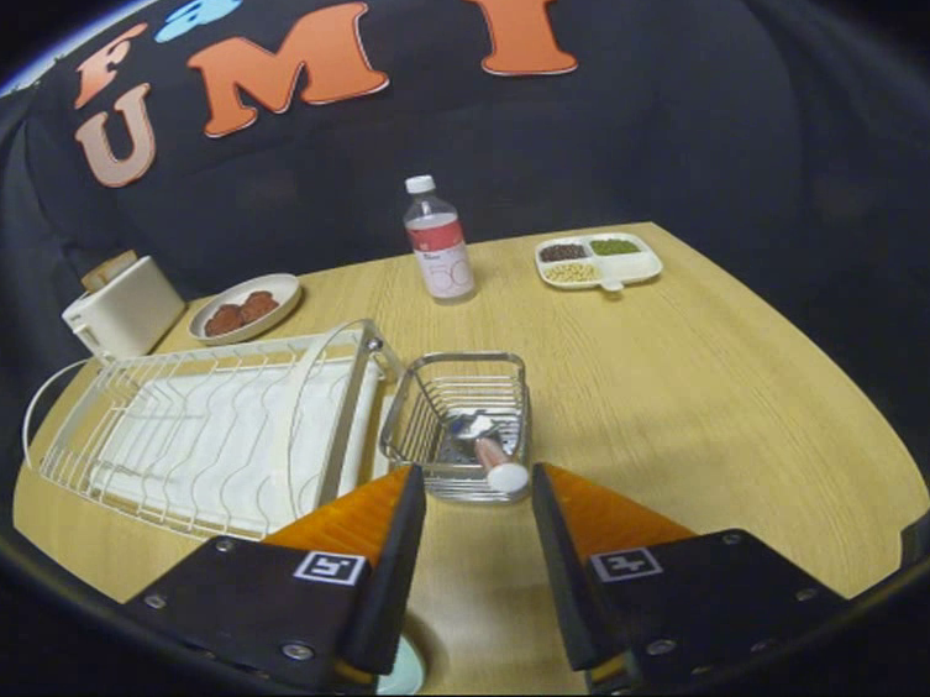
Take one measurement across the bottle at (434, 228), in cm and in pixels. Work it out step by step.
True span ~ 16.6 cm
Edge pixels: (418, 175), (456, 302)
Span in pixels = sqrt((456 - 418)**2 + (302 - 175)**2) = 133 px
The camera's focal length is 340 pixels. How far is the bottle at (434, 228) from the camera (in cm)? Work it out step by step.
Depth = focal length * true span / span in pixels = 340 * 16.6 / 133 = 42.4 cm
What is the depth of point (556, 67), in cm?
43.5
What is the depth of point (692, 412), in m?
0.235
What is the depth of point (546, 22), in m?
0.387
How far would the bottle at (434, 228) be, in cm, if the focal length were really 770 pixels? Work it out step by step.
Depth = focal length * true span / span in pixels = 770 * 16.6 / 133 = 96.1 cm
